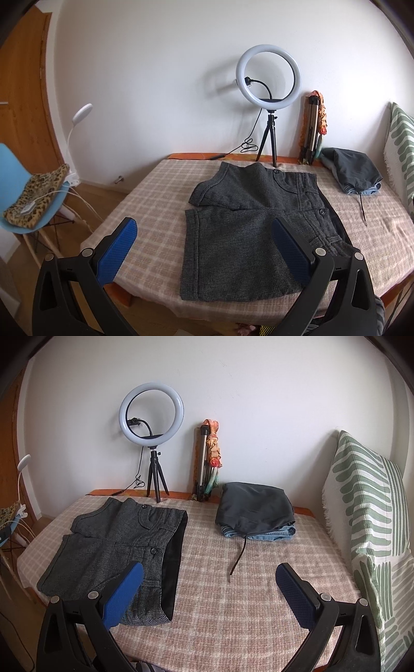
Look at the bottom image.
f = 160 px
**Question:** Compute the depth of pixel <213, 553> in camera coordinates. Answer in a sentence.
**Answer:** The depth is 41.3 cm.

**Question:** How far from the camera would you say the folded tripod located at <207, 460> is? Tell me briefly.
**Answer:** Approximately 57.6 cm.

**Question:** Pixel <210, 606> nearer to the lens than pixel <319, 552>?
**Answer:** Yes

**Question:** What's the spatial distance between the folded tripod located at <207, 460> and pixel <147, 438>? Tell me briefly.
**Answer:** About 24.5 cm, straight-line.

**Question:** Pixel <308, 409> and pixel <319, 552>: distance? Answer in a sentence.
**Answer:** They're about 55.3 cm apart.

